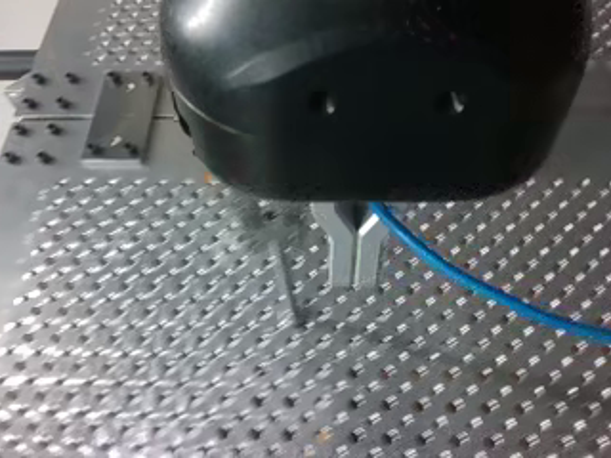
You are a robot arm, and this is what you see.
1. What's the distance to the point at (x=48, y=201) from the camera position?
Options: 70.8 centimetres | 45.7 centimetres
45.7 centimetres
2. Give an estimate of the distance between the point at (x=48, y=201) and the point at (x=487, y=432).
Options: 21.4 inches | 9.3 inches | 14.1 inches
14.1 inches
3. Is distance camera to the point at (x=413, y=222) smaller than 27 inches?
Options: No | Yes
Yes
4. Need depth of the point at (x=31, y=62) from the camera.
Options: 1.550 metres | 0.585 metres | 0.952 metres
0.585 metres
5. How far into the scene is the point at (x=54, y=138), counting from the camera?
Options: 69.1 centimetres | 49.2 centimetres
49.2 centimetres
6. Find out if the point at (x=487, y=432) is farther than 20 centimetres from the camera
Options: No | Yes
Yes
